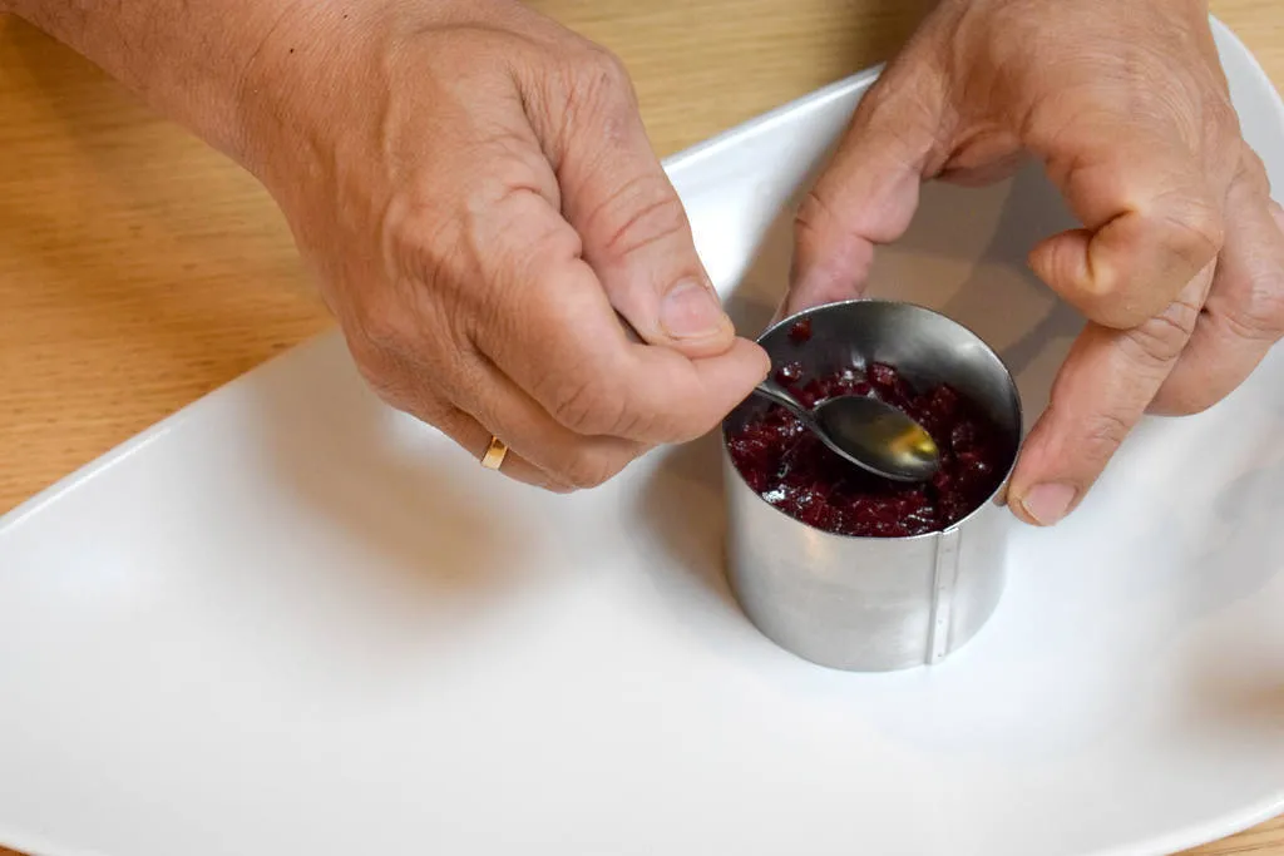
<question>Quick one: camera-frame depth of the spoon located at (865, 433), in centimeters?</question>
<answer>approximately 53.9cm</answer>
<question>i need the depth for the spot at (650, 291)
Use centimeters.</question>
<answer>approximately 47.5cm</answer>
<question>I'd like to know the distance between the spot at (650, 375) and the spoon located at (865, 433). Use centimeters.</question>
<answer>approximately 9.5cm</answer>
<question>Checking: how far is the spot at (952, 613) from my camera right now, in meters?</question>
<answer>approximately 0.536m</answer>
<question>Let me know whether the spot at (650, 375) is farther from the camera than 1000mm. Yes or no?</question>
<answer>no</answer>
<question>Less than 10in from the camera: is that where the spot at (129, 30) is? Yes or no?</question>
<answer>no</answer>
